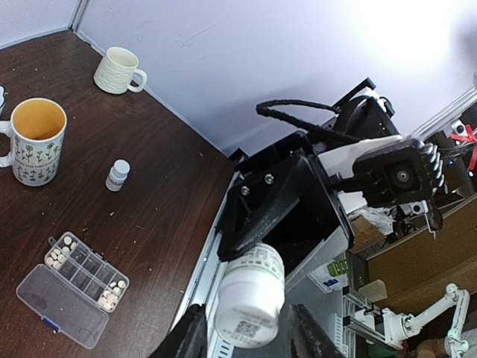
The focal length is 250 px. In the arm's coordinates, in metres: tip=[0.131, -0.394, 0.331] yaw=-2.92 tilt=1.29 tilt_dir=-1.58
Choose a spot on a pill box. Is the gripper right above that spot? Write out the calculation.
Pill box: at (63, 294)
Going straight down, the gripper lands at: (248, 316)
Gap right in the picture: about -0.083 m
Gap up in the picture: about 0.053 m
Picture right, in the arm's axes = (cos(yaw), sin(yaw)) = (cos(-2.92), sin(-2.92)) = (-0.976, -0.220)
Picture up, in the arm's axes = (-sin(yaw), cos(yaw)) = (0.220, -0.976)
Move = gap right * picture right + gap up * picture up = -0.083 * (-0.976, -0.220) + 0.053 * (0.220, -0.976) = (0.093, -0.033) m
New position = tip + move = (0.131, -0.394) + (0.093, -0.033) = (0.224, -0.427) m
Distance to move = sqrt(0.093^2 + (-0.033)^2) = 0.099 m
Lined up (within 0.02 m)? 0.099 >= 0.02, so no
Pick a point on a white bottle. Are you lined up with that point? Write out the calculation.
White bottle: at (116, 178)
Going straight down, the gripper lands at: (248, 316)
Gap right in the picture: about -0.075 m
Gap up in the picture: about 0.261 m
Picture right, in the arm's axes = (cos(yaw), sin(yaw)) = (cos(-2.92), sin(-2.92)) = (-0.976, -0.220)
Picture up, in the arm's axes = (-sin(yaw), cos(yaw)) = (0.220, -0.976)
Move = gap right * picture right + gap up * picture up = -0.075 * (-0.976, -0.220) + 0.261 * (0.220, -0.976) = (0.131, -0.238) m
New position = tip + move = (0.131, -0.394) + (0.131, -0.238) = (0.262, -0.632) m
Distance to move = sqrt(0.131^2 + (-0.238)^2) = 0.272 m
Lined up (within 0.02 m)? 0.272 >= 0.02, so no
